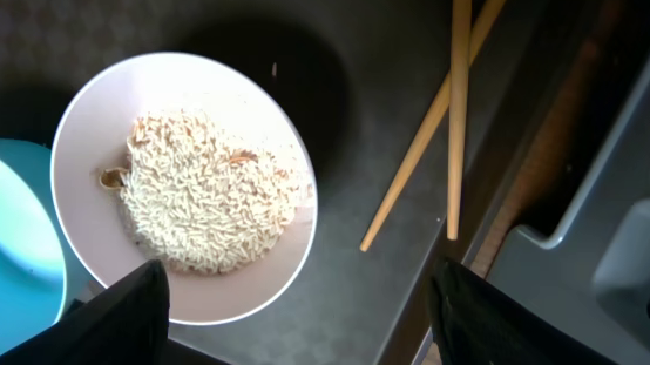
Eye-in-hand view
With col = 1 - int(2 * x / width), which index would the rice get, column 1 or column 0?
column 1
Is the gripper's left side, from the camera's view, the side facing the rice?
yes
